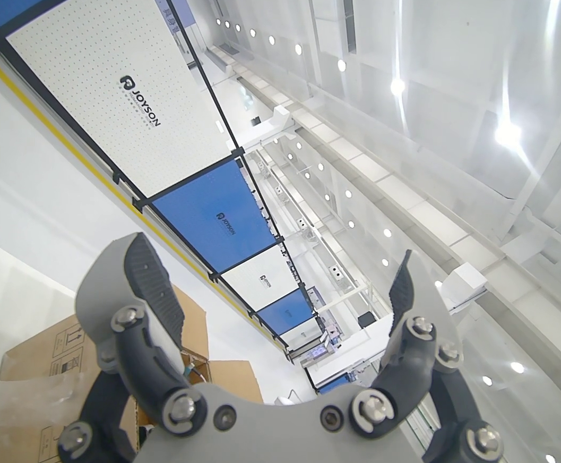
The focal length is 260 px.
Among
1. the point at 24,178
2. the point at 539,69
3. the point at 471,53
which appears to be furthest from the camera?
the point at 471,53

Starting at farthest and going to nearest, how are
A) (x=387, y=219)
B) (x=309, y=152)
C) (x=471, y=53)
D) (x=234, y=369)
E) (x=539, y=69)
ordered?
(x=309, y=152) → (x=387, y=219) → (x=471, y=53) → (x=539, y=69) → (x=234, y=369)

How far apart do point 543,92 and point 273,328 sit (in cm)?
579.4

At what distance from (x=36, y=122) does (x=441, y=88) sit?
5.905 meters

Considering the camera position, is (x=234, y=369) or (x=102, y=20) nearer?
(x=234, y=369)

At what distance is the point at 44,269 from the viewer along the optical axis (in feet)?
3.802

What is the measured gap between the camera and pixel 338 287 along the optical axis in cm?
780.3

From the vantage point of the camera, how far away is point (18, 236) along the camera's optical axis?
1.111m

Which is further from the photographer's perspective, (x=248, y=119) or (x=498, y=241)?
(x=248, y=119)

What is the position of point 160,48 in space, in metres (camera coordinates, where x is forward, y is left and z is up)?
(1.756, 0.849, 1.292)

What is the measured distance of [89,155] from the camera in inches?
79.27

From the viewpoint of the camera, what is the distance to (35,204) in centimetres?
129.3

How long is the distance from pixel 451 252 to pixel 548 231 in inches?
64.36

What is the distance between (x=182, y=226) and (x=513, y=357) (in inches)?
268.93

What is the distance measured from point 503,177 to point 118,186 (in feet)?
19.656

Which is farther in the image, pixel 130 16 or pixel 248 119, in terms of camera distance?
pixel 248 119

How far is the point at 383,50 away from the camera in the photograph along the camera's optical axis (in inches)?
202.18

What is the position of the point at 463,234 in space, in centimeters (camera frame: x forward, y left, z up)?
(531.2, -388.5, -6.4)

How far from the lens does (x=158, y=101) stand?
194.7 centimetres

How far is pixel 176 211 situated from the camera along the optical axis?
263.6 cm

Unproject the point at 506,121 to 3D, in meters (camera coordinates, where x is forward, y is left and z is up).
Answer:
(4.028, -3.739, 1.836)

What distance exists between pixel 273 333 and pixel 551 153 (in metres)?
5.558

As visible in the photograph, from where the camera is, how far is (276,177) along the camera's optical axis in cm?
866.9
